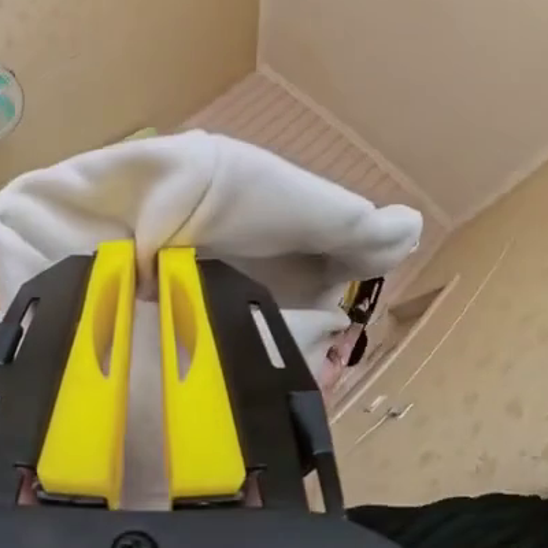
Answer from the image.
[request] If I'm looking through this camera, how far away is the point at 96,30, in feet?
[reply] 5.1
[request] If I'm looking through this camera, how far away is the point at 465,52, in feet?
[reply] 6.0
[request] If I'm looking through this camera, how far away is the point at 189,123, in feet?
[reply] 9.2
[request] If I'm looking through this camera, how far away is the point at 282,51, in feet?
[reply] 9.0
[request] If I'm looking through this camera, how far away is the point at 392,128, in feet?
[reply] 9.0
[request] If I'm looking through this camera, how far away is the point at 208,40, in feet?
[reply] 7.6
